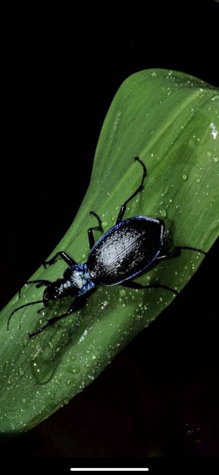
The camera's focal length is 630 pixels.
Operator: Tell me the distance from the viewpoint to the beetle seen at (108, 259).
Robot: The depth is 11.8 cm.
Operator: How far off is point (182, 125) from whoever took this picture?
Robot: Estimated at 10.9 cm.
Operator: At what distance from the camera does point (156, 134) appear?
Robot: It's 11.1 cm away.
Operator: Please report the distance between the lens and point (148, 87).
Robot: Around 12.1 cm.
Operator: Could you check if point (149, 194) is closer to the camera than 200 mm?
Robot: Yes.
